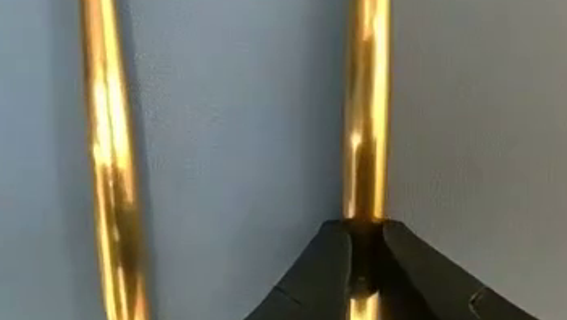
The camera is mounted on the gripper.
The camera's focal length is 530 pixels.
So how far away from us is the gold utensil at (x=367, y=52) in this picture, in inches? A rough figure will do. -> 4 in
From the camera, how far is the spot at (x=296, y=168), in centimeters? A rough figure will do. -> 10 cm
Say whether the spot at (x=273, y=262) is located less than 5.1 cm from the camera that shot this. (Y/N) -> N
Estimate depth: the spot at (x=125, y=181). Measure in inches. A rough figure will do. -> 4 in
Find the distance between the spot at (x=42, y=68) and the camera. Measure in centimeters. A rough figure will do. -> 10 cm
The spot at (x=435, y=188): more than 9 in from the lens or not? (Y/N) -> N
